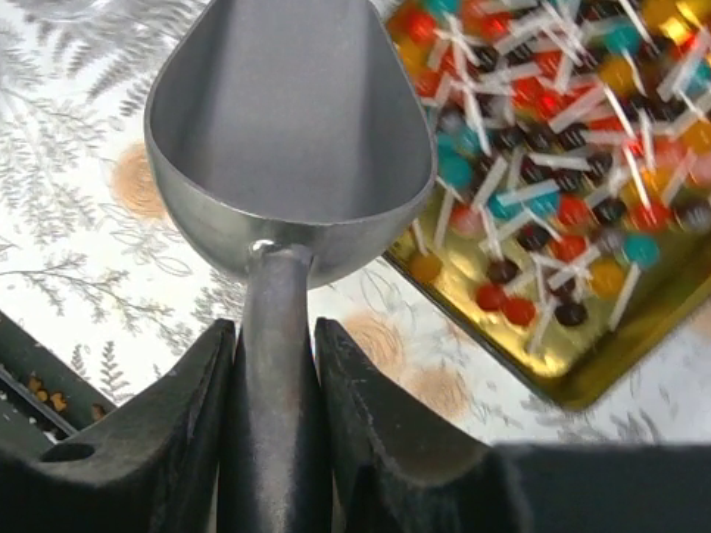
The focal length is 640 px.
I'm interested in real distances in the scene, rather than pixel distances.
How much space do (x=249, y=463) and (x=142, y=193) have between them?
0.864 feet

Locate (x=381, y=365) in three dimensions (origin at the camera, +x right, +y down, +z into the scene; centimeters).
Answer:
(1.3, 5.1, 33.3)

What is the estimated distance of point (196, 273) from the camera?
1.103ft

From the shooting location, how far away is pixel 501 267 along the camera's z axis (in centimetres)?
31.2

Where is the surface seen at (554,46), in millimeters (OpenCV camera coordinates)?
(89, -100, 299)

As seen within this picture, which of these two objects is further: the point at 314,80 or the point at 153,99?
the point at 314,80

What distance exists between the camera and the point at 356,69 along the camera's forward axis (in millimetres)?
228

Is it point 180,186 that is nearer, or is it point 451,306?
point 180,186

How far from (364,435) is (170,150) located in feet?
0.372

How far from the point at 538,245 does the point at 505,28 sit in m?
0.101

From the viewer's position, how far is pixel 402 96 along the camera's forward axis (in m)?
0.207

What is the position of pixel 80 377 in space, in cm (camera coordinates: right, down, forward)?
(-16.2, 6.5, 35.8)

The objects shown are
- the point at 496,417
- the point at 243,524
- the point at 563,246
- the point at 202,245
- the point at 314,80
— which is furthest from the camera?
the point at 496,417

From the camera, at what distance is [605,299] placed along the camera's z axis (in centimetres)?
31.1

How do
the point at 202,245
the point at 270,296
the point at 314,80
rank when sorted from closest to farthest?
the point at 270,296, the point at 202,245, the point at 314,80

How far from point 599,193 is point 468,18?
0.101 m

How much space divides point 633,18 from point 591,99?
38 mm

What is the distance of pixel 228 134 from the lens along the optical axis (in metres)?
0.197

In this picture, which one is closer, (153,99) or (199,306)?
(153,99)

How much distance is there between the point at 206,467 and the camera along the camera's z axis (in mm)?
93

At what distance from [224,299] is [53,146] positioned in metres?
0.130

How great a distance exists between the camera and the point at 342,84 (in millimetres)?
225

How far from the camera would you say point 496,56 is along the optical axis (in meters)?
0.303
